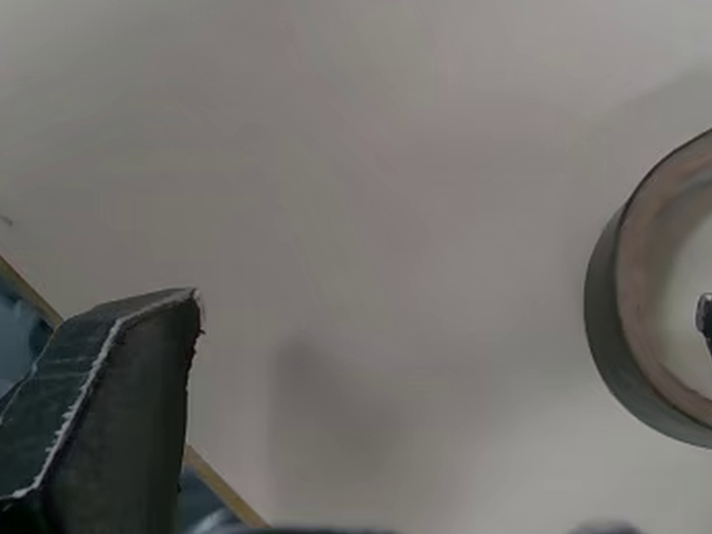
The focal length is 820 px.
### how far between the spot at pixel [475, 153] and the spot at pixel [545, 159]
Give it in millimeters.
approx 12 mm

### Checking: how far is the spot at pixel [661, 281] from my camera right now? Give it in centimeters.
Its depth is about 12.5 cm.

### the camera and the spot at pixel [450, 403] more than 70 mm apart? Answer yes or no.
Yes

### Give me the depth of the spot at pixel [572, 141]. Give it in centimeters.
Its depth is about 13.7 cm.

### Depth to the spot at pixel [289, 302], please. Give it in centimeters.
Somewhere near 12.8 cm.

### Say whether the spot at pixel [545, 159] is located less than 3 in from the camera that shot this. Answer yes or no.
No

